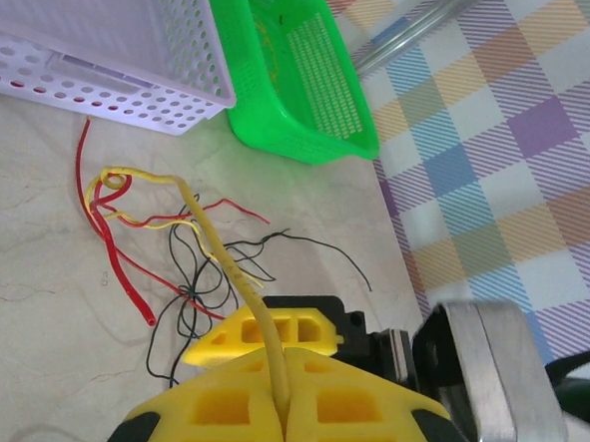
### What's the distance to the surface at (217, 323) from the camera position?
~36.7 centimetres

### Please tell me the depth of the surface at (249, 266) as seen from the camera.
~43.0 centimetres

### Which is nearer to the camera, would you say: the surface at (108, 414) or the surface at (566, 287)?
the surface at (108, 414)

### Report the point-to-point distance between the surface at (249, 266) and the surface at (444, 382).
~31.2 centimetres

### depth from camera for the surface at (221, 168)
~45.6 centimetres

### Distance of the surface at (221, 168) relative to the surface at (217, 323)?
~18.3 centimetres

